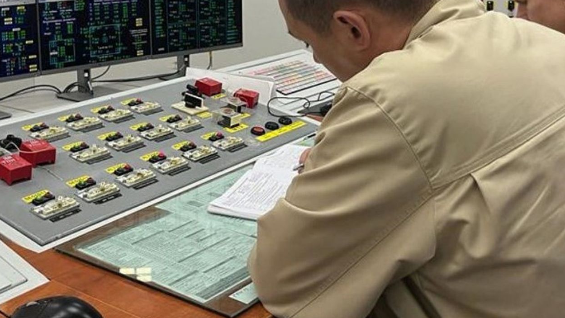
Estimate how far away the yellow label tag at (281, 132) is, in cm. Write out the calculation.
Opposite edges: (257, 140), (305, 122)
Physical size ≈ 14.9 cm
Size in pixels = √((305 − 257)² + (140 − 122)²) = 51 px
Focal length ≈ 740 px
Distance = focal length × physical size ÷ size in pixels = 740 × 14.9 ÷ 51 = 216.2 cm
